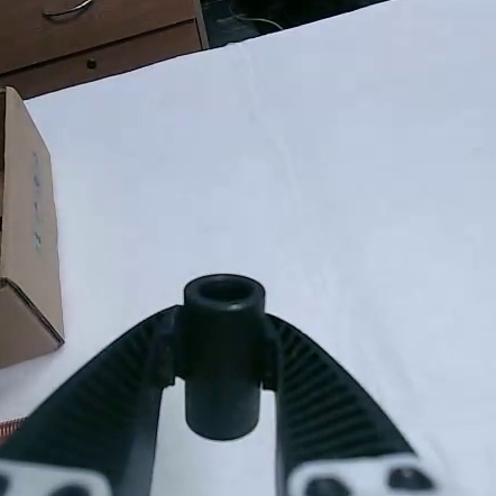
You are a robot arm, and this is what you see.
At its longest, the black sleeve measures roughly 0.04 meters.
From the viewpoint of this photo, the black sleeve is 0.12 meters away.
